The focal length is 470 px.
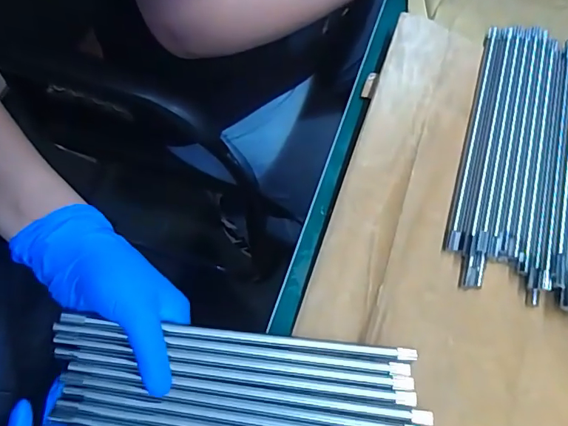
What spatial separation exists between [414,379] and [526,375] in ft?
0.254

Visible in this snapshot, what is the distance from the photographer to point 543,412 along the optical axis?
309 millimetres

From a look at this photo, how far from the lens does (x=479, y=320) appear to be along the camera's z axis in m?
0.339

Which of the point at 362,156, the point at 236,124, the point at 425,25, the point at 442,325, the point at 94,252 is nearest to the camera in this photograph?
the point at 94,252

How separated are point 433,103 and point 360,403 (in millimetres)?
259

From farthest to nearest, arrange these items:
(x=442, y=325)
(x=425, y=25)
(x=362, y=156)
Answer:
(x=425, y=25) > (x=362, y=156) > (x=442, y=325)

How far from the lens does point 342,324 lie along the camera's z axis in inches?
13.00

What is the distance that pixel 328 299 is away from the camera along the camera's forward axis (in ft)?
1.103

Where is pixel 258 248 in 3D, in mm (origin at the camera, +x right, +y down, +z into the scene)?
(-59, 81, 1096)

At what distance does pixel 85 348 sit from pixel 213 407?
93 millimetres

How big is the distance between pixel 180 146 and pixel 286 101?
0.161 metres

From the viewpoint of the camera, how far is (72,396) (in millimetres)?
308

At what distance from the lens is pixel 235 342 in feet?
1.032

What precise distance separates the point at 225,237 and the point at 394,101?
2.527 ft

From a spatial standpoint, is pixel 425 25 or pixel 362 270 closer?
pixel 362 270

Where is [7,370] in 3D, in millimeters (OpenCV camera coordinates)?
(-219, 124, 375)

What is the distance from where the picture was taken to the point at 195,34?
1.393 feet

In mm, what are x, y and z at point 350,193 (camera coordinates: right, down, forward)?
(51, -15, 363)

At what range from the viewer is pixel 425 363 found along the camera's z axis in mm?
321

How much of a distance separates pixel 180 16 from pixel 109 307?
0.252 meters

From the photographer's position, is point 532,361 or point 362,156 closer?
point 532,361

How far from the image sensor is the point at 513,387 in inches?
12.47

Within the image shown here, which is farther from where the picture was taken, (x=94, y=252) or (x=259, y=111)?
(x=259, y=111)
